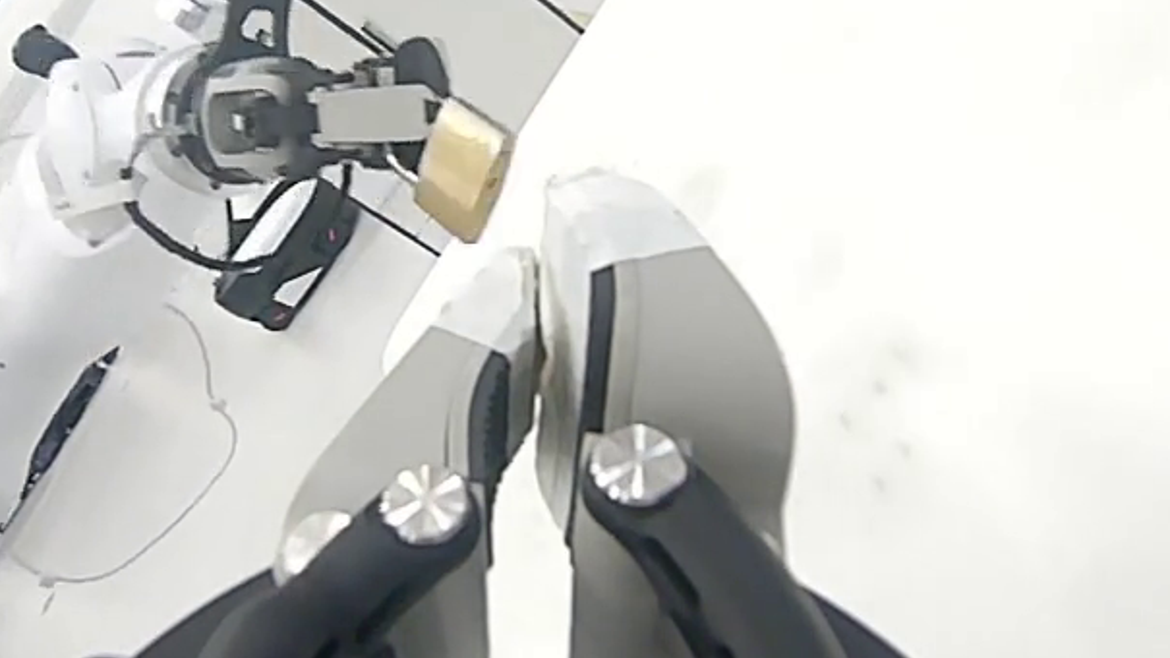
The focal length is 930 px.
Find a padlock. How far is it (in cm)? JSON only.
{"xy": [463, 167], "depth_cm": 33.2}
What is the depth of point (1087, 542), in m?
0.24
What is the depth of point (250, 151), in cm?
38.8
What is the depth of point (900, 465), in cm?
29.9
